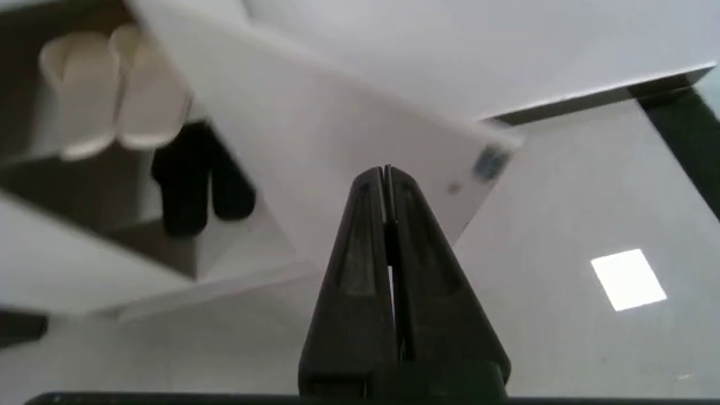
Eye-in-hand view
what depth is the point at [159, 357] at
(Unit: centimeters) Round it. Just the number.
95
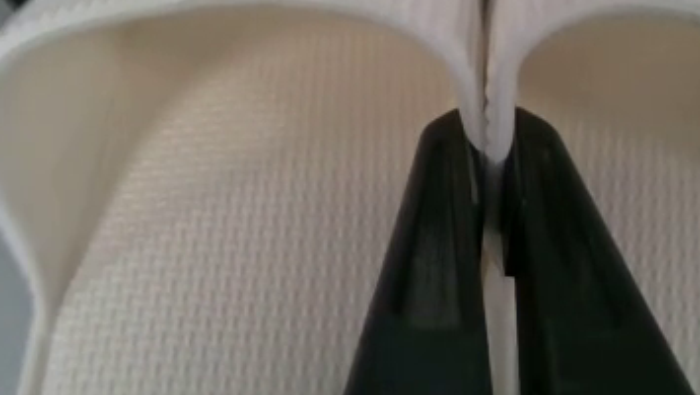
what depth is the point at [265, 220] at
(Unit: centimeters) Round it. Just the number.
21
